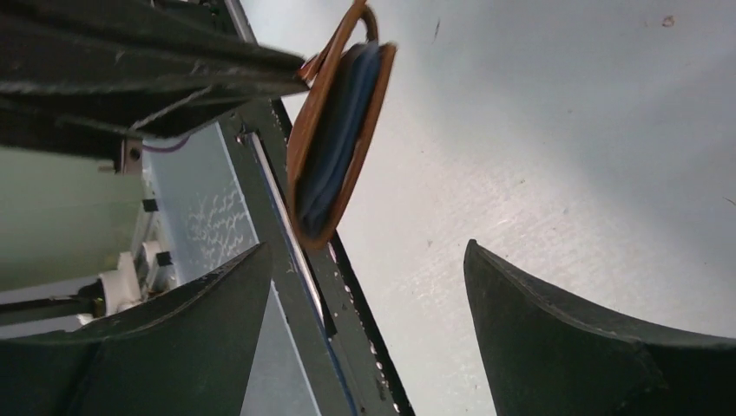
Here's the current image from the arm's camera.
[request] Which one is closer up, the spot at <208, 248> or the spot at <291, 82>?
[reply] spot at <291, 82>
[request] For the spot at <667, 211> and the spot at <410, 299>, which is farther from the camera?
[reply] spot at <410, 299>
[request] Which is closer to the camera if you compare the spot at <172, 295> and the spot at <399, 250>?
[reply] spot at <172, 295>
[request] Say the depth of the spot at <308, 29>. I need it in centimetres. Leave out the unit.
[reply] 32.2
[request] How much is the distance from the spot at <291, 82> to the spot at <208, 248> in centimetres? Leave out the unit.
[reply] 47.0
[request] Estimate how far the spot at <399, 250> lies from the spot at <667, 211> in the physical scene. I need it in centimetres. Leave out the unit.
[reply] 15.8
